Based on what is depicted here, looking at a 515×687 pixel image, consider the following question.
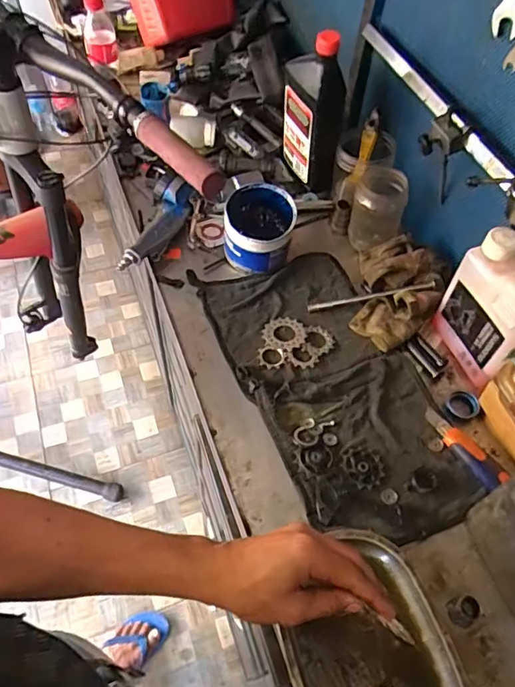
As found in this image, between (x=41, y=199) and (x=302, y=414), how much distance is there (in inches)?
20.78

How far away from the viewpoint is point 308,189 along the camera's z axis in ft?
2.785

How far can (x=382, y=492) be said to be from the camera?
584mm

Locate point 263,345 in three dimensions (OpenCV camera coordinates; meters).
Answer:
(0.009, 0.003, 0.688)

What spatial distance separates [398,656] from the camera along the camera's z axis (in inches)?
19.37

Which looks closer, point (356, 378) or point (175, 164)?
point (175, 164)

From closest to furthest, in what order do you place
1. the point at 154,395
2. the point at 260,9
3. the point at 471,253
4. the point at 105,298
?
the point at 471,253 → the point at 260,9 → the point at 154,395 → the point at 105,298

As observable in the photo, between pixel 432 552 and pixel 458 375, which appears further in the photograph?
pixel 458 375

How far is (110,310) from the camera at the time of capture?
1.749 meters

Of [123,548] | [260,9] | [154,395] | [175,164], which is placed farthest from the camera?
[154,395]

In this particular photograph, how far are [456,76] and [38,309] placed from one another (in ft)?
3.080

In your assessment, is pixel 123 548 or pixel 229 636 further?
pixel 229 636

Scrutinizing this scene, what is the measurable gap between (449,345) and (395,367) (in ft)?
0.267

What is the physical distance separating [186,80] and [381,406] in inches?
27.68

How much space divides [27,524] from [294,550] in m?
0.203

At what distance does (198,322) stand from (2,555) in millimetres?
396

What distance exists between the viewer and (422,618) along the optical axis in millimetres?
504

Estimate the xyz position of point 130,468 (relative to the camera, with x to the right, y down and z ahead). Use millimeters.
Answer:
(-364, 359, 1452)

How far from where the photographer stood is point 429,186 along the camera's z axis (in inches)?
31.08

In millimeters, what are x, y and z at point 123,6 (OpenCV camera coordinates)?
(-294, -737, 1111)

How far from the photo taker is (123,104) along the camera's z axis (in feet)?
1.880

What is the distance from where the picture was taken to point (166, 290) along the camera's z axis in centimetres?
73.4

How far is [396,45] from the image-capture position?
2.369 ft
